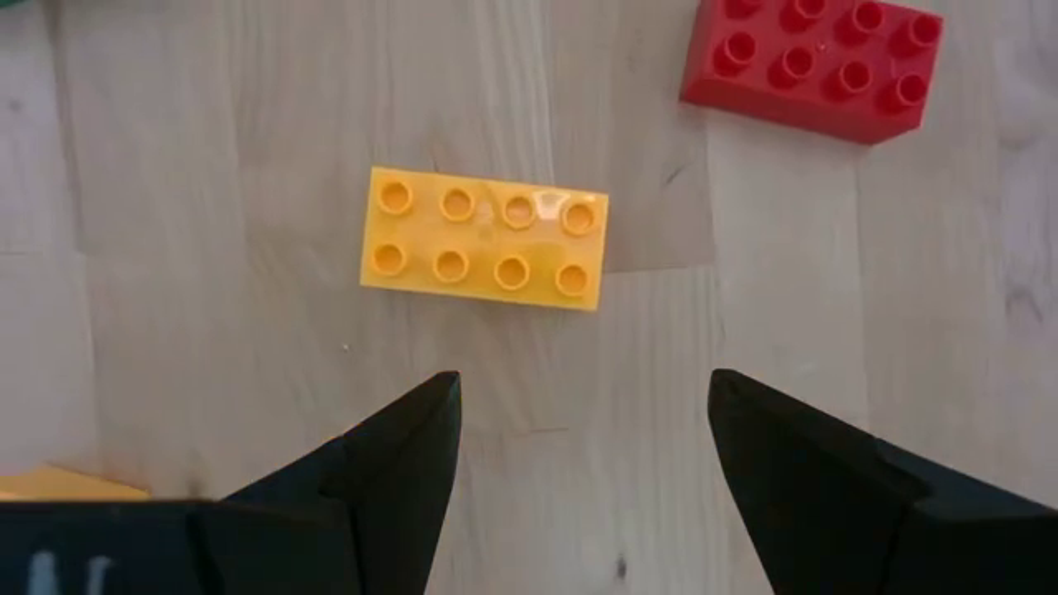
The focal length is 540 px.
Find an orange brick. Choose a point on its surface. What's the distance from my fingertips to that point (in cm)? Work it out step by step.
Where the fingertips would meet: pixel (580, 392), depth: about 10.9 cm
Orange brick: pixel (483, 233), depth: about 13.7 cm
Ahead = object depth - fingertip depth = 13.7 - 10.9 = 2.8 cm
Right of the fingertips: about -2.2 cm
Down from the fingertips: about -3.6 cm
Straight-line distance = sqrt(ahead^2 + right^2 + down^2) = sqrt(2.8^2 + (-2.2)^2 + (-3.6)^2) = 5.1 cm
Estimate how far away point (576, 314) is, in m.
0.16
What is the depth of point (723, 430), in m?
0.10
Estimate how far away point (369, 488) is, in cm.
6.2
